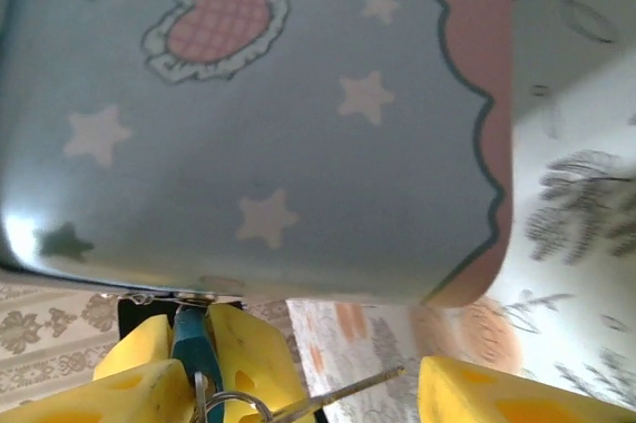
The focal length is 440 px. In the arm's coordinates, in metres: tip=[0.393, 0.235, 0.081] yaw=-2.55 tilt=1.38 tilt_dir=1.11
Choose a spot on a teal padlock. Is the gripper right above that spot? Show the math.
Teal padlock: at (191, 338)
Spot straight below the gripper: (300, 378)
Error right in the picture ≈ -0.013 m
Error up in the picture ≈ 0.002 m
Picture right, in the arm's axes = (cos(yaw), sin(yaw)) = (cos(-2.55), sin(-2.55)) = (-0.830, -0.558)
Picture up, in the arm's axes = (-sin(yaw), cos(yaw)) = (0.558, -0.830)
Move = error right * picture right + error up * picture up = -0.013 * (-0.830, -0.558) + 0.002 * (0.558, -0.830) = (0.012, 0.006) m
Target = tip + move = (0.393, 0.235) + (0.012, 0.006) = (0.405, 0.241) m
Distance to move = sqrt(0.012^2 + 0.006^2) = 0.013 m
Lined up (within 0.02 m)? 0.013 < 0.02, so yes
